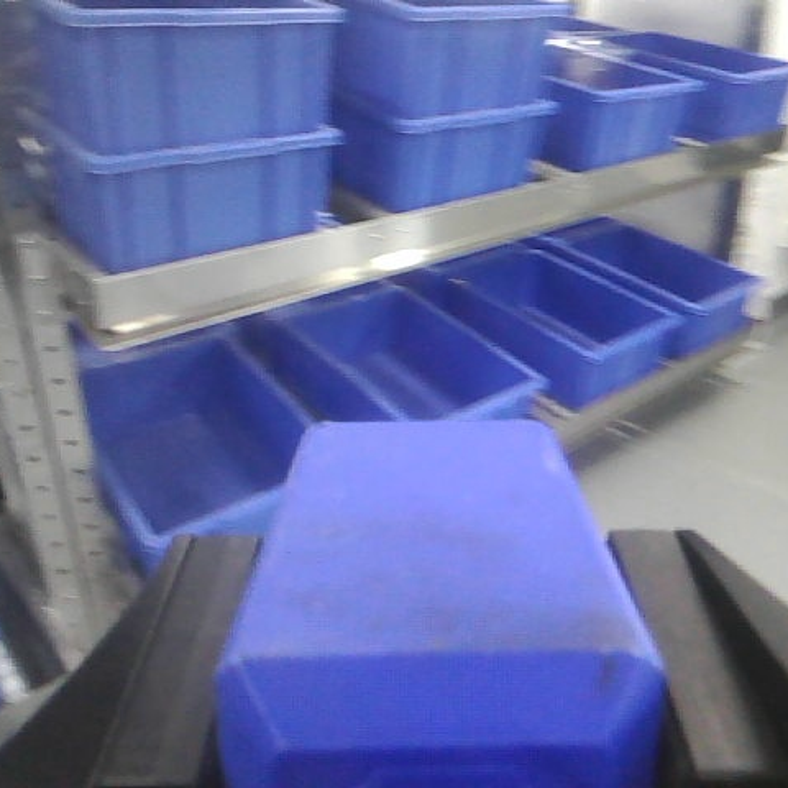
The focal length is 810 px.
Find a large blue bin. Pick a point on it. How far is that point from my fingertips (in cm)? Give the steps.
Where the fingertips would meet: at (435, 568), depth ≈ 12.0 cm
Large blue bin: at (437, 632), depth ≈ 7.9 cm
Ahead = object depth - fingertip depth = 7.9 - 12.0 = -4.1 cm
Right of the fingertips ≈ 0.0 cm
Down from the fingertips ≈ -0.4 cm
Distance = sqrt(ahead^2 + right^2 + down^2) = sqrt((-4.1)^2 + 0.0^2 + (-0.4)^2) = 4.1 cm
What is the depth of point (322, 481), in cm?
10.9
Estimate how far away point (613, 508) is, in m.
2.325
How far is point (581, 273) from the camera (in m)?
2.225
